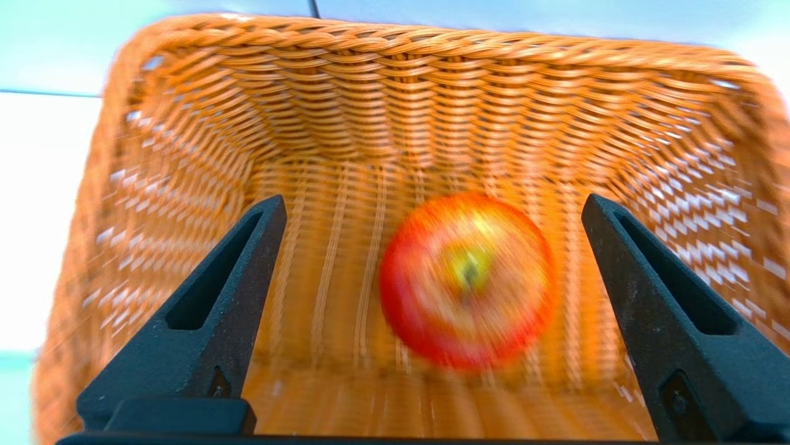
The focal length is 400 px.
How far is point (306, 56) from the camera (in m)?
0.180
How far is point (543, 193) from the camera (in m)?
0.241
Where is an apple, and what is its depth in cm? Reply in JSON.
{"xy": [467, 283], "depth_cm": 16.5}
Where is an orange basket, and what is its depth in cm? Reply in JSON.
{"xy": [363, 119], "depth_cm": 21.3}
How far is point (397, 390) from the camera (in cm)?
20.7
